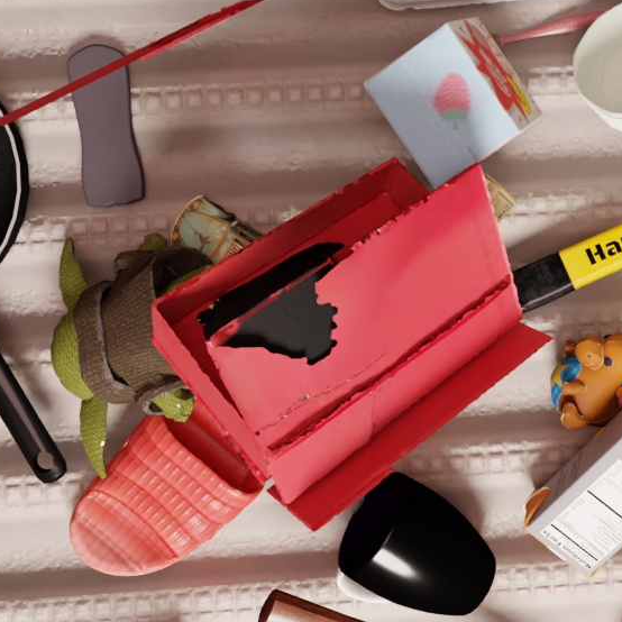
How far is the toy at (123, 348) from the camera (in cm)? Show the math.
Opposite edges: (128, 250), (103, 477)
Real span: about 16.5 cm
Span in the image = sqrt((128 - 103)^2 + (477 - 250)^2) = 228 px
Focal length: about 1030 px
Distance from the camera = focal length * real span / span in the image = 1030 * 16.5 / 228 = 74.5 cm
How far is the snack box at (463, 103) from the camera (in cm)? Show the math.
Opposite edges: (396, 134), (508, 59)
Real span: about 9.8 cm
Span in the image = sqrt((508 - 396)^2 + (134 - 59)^2) = 135 px
Distance from the camera = focal length * real span / span in the image = 1030 * 9.8 / 135 = 74.8 cm
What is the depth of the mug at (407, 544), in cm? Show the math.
Opposite edges: (337, 559), (496, 559)
Real span: about 12.0 cm
Span in the image = 496 - 337 = 159 px
Distance from the camera = focal length * real span / span in the image = 1030 * 12.0 / 159 = 77.7 cm
